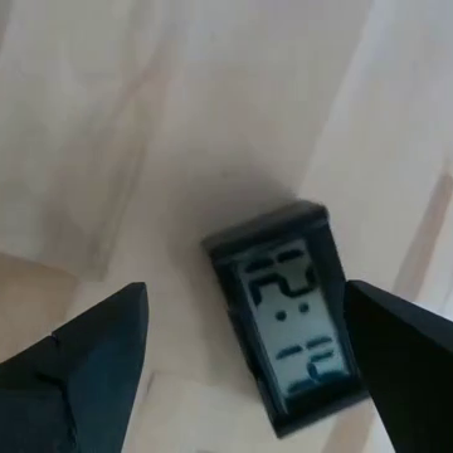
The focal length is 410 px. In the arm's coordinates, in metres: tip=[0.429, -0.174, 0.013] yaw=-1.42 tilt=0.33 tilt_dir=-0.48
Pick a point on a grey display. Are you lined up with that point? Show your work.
Grey display: at (290, 318)
Spot straight below the gripper: (252, 293)
Gap right in the image ≈ 0.011 m
Gap up in the image ≈ -0.009 m
Image right, in the arm's axes = (cos(yaw), sin(yaw)) = (cos(-1.42), sin(-1.42)) = (0.150, -0.989)
Image up, in the arm's axes = (-sin(yaw), cos(yaw)) = (0.989, 0.150)
Move = gap right × image right + gap up × image up = 0.011 × (0.150, -0.989) + (-0.009) × (0.989, 0.150) = (-0.007, -0.012) m
Goal = tip + move = (0.429, -0.174) + (-0.007, -0.012) = (0.422, -0.186) m
Length of the move = √((-0.007)² + (-0.012)²) = 0.014 m
Lined up (within 0.02 m)? 0.014 < 0.02, so yes
